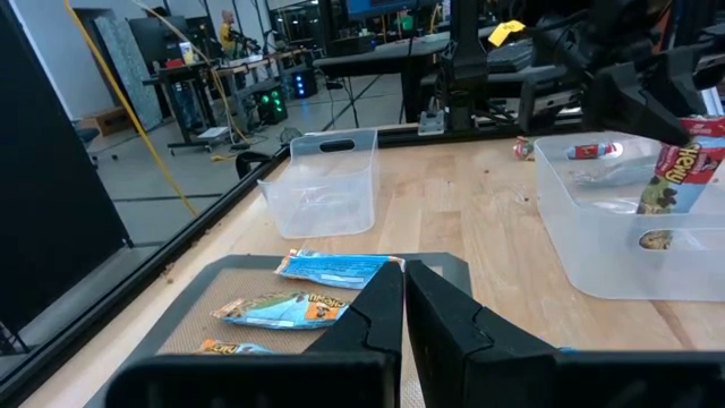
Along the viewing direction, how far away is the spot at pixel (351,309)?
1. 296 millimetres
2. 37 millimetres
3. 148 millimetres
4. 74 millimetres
4.
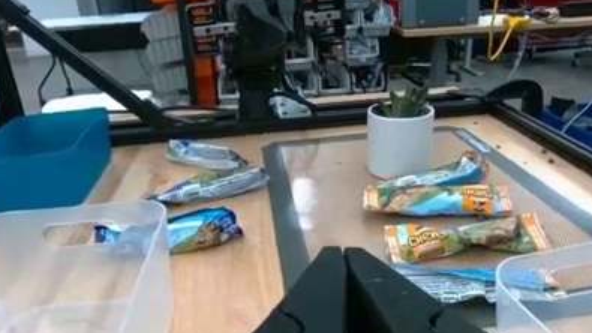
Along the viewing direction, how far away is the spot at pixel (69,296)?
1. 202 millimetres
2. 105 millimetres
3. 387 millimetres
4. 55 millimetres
3.
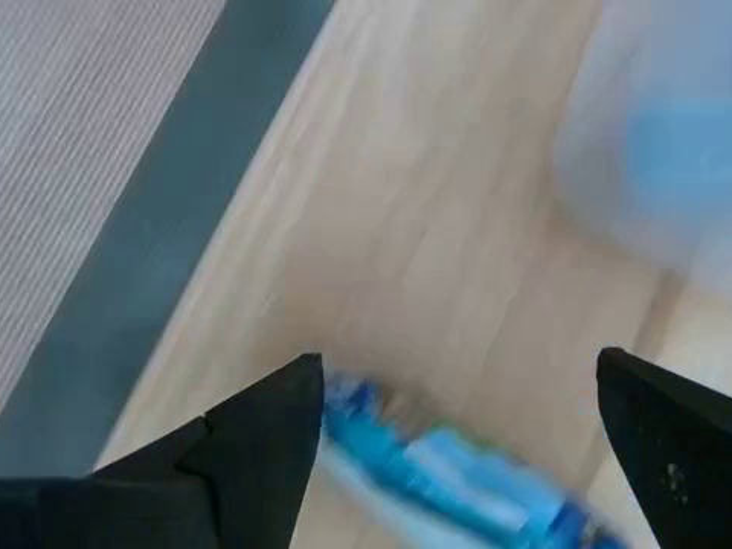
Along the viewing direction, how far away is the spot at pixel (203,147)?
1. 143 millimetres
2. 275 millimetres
1.
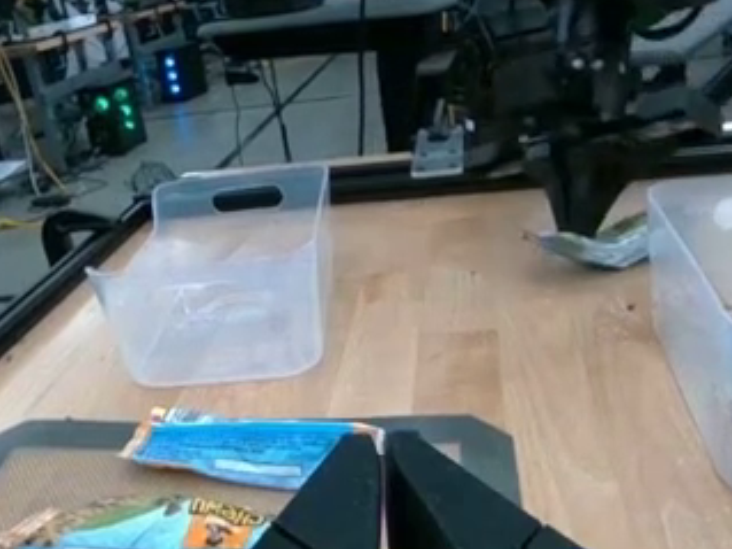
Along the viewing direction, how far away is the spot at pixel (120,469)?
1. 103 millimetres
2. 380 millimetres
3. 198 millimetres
2.
